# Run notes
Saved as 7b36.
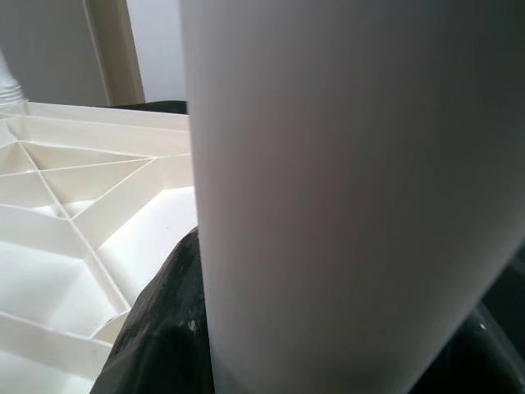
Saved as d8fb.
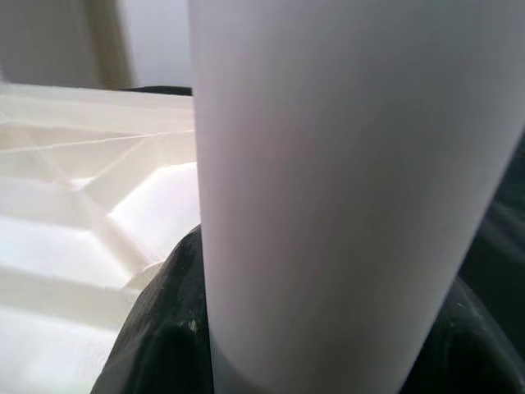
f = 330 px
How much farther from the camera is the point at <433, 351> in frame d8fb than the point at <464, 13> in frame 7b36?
20 millimetres.
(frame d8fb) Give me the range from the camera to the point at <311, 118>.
48 millimetres.
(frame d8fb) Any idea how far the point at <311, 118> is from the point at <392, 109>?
11 millimetres.
